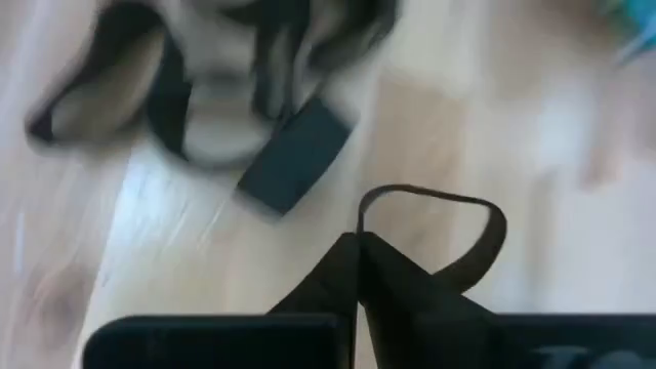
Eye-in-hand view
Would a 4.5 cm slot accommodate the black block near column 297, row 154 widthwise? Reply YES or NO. YES
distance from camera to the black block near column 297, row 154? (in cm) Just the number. 12.4
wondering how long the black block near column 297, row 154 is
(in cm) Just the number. 4.4
